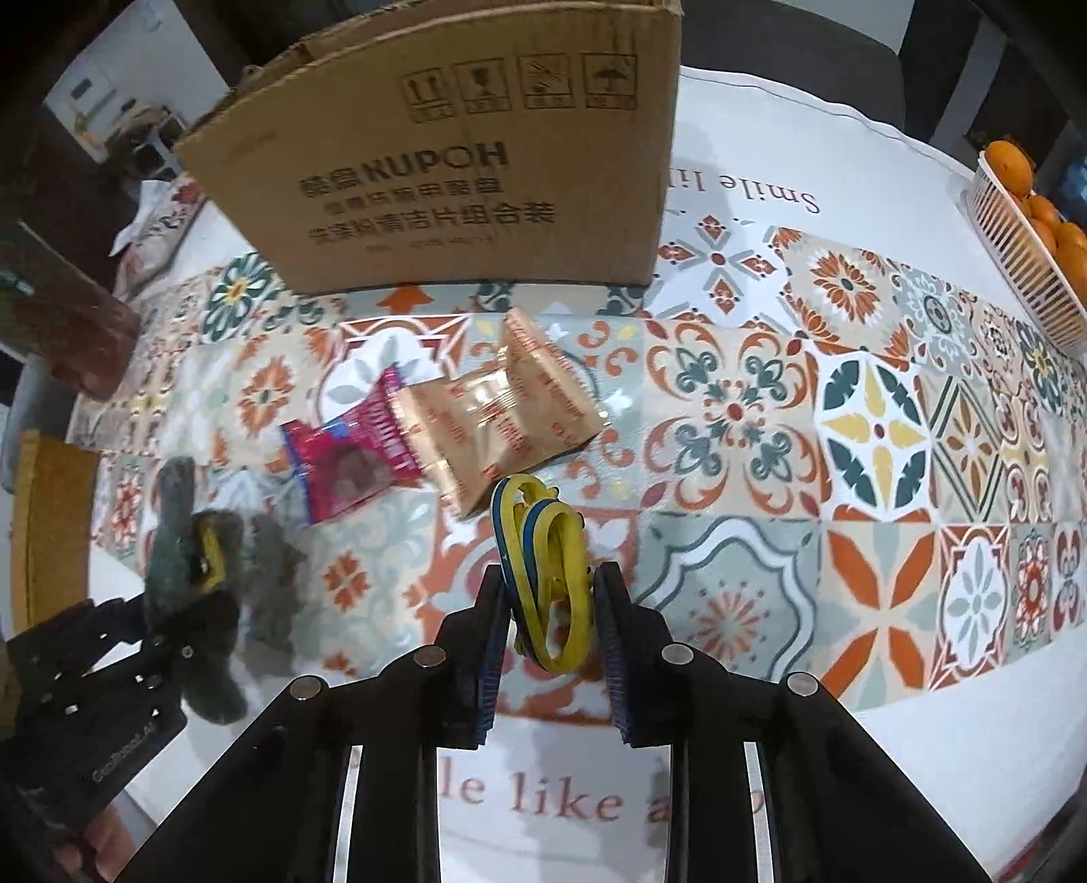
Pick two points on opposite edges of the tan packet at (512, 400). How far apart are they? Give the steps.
Real span: about 8.2 cm
Edges: (421, 467), (566, 362)
Span in pixels = sqrt((566 - 421)^2 + (467 - 362)^2) = 179 px
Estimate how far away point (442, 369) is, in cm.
21.2
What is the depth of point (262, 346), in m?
0.237
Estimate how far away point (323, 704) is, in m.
0.060
